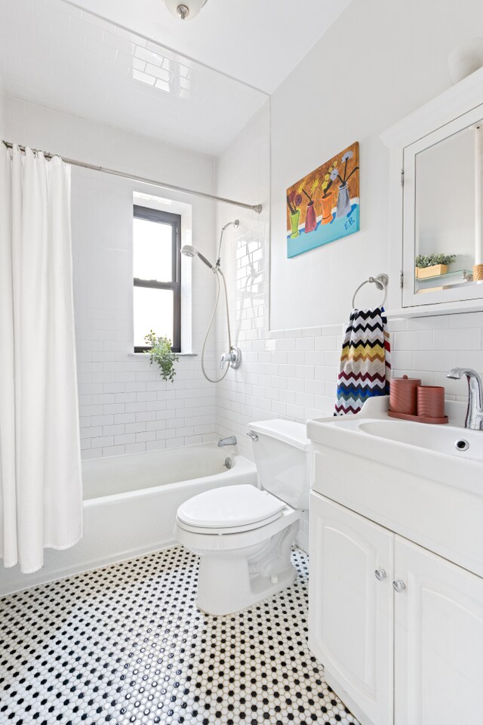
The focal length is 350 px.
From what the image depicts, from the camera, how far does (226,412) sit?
2754 mm

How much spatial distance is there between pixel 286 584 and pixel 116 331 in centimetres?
192

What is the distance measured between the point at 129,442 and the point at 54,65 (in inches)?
93.1

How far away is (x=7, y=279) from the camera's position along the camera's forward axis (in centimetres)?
147

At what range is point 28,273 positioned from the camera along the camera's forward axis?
1.49 metres

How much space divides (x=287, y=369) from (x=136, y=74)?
1934 millimetres

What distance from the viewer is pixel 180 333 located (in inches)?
116

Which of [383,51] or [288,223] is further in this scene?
[288,223]

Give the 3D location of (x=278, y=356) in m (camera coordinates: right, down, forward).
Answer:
(0.22, -0.04, 2.12)

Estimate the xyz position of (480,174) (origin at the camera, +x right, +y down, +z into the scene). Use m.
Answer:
(0.71, -0.55, 1.04)

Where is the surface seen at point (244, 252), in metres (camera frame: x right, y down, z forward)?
(0.02, -0.78, 2.50)

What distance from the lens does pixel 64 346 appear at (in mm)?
1562

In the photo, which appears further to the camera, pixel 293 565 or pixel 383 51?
pixel 293 565

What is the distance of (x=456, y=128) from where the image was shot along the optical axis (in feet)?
3.48

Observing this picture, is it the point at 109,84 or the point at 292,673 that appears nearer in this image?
the point at 292,673

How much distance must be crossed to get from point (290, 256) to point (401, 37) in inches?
38.7

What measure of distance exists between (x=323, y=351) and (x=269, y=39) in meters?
1.64

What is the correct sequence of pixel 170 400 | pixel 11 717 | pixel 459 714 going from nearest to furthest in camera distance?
pixel 459 714
pixel 11 717
pixel 170 400

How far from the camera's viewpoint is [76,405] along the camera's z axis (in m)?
1.62

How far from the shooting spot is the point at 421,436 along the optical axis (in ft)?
3.72

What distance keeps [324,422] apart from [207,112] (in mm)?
2302

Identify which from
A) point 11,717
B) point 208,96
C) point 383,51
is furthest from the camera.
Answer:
point 208,96

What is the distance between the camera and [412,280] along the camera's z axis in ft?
3.93
